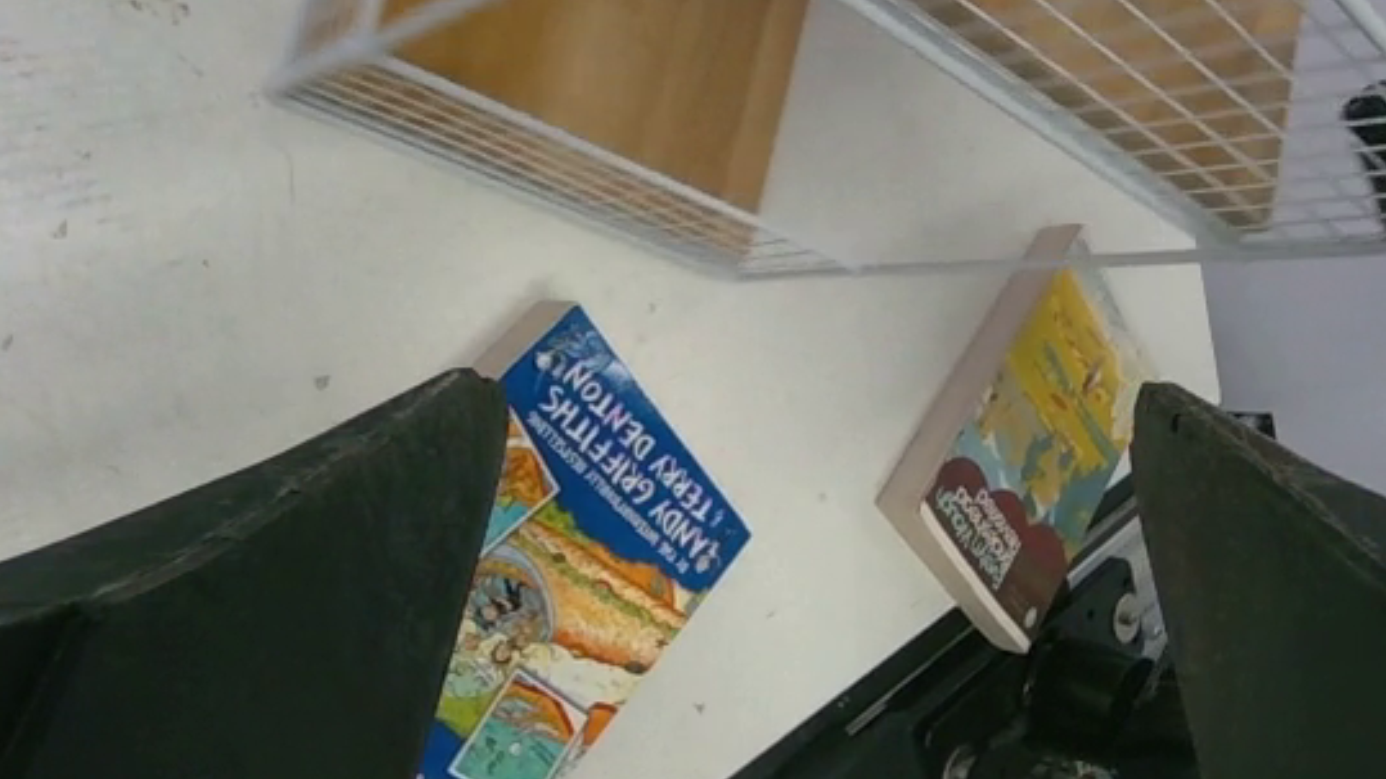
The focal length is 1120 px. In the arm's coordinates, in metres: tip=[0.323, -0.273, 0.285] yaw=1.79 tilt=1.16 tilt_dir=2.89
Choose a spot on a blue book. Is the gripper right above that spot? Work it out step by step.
Blue book: pixel (618, 536)
Going straight down, the gripper lands at: (206, 367)
Gap right in the image: about 0.136 m
Gap up in the image: about -0.063 m
Image right, in the arm's axes = (cos(yaw), sin(yaw)) = (cos(1.79), sin(1.79)) = (-0.217, 0.976)
Image up, in the arm's axes = (-sin(yaw), cos(yaw)) = (-0.976, -0.217)
Move = gap right * image right + gap up * image up = 0.136 * (-0.217, 0.976) + (-0.063) * (-0.976, -0.217) = (0.032, 0.146) m
Target = tip + move = (0.323, -0.273) + (0.032, 0.146) = (0.355, -0.127) m
Distance to move = sqrt(0.032^2 + 0.146^2) = 0.149 m
Lined up (within 0.02 m)? 0.149 >= 0.02, so no
